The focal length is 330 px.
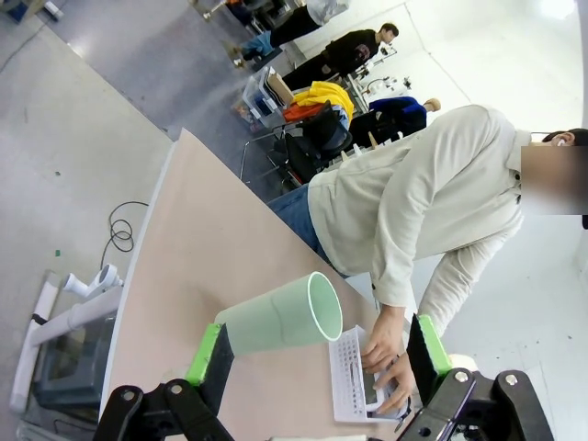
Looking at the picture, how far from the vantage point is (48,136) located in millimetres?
1083

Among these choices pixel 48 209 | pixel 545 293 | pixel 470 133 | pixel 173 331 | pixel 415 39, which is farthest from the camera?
pixel 415 39

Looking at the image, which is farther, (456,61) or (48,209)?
(456,61)

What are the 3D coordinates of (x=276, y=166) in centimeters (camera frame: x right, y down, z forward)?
(-22.4, -64.0, 295.9)

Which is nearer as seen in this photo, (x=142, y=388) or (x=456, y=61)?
(x=142, y=388)

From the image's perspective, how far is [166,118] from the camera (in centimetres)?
186.1

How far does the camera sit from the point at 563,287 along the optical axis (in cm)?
297.2

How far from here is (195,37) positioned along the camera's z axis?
252.9cm

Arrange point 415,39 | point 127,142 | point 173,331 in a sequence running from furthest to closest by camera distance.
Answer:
1. point 415,39
2. point 127,142
3. point 173,331

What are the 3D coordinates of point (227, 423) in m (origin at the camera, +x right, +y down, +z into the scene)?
(-0.097, 0.247, 0.386)

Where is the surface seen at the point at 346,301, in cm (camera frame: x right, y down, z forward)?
(12.9, 18.1, 90.9)

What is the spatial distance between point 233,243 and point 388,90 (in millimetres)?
5405

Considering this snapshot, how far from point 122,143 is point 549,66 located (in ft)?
16.959

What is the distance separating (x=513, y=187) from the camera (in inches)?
27.14

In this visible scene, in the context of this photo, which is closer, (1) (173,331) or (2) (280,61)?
(1) (173,331)

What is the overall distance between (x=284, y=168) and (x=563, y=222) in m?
2.971

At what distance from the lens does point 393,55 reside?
5.372 m

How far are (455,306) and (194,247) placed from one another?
0.690 m

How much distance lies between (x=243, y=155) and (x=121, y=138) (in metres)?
1.157

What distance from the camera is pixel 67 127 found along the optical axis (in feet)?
3.876

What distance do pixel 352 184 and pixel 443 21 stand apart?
19.908 feet

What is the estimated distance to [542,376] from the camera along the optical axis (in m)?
2.743

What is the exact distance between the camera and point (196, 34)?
2.552m
